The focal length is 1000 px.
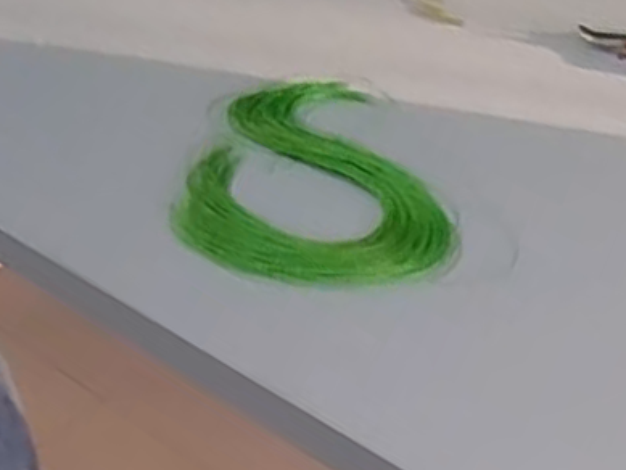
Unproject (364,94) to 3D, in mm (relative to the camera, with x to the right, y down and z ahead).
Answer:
(31, -83, 590)

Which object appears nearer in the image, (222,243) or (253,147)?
(222,243)

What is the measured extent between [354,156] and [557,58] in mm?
208

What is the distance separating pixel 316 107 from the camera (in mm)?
582

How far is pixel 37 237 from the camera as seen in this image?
1.089 meters

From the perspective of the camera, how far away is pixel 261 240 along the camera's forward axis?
0.466 meters

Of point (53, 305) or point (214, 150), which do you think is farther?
point (53, 305)

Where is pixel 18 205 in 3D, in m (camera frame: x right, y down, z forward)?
(-0.312, -0.032, 1.066)

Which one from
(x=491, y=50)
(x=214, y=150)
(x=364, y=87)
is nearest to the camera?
(x=214, y=150)

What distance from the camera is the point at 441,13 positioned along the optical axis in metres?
0.704

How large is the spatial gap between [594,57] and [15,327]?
2.092 ft

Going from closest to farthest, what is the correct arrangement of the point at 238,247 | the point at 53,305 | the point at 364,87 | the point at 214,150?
1. the point at 238,247
2. the point at 214,150
3. the point at 364,87
4. the point at 53,305

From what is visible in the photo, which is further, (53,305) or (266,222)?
(53,305)

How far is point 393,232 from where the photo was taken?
477mm

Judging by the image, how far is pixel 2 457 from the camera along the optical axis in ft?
2.171

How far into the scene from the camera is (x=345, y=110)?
587mm

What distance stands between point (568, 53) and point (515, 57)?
0.034m

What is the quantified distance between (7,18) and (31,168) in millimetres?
209

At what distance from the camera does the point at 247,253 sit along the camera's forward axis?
46.5 centimetres

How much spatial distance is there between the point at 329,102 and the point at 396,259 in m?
0.156

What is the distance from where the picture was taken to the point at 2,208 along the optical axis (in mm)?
1054

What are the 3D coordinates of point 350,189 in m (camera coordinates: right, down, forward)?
(0.019, -0.024, 0.517)

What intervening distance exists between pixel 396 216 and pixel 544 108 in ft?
0.699
